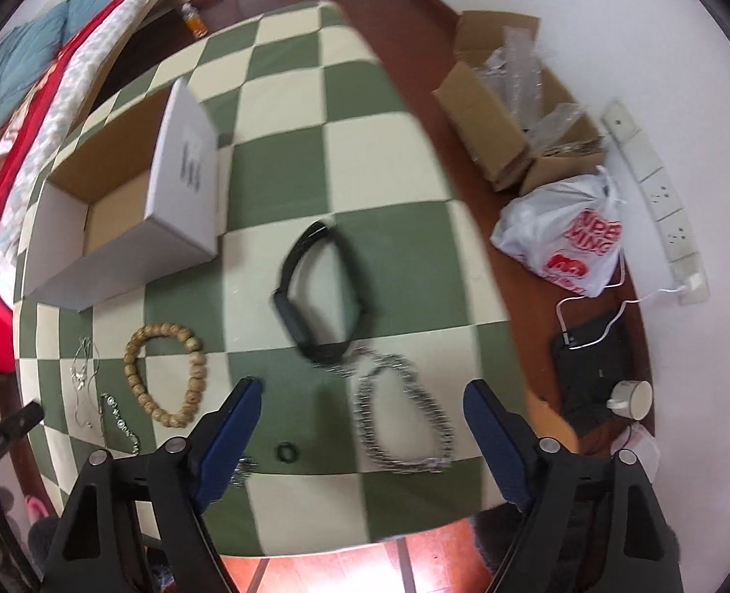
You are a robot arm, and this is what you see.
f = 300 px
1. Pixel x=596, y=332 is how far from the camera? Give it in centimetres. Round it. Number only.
54
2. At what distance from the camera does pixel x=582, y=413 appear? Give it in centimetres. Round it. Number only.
51
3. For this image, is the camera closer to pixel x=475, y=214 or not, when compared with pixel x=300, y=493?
No
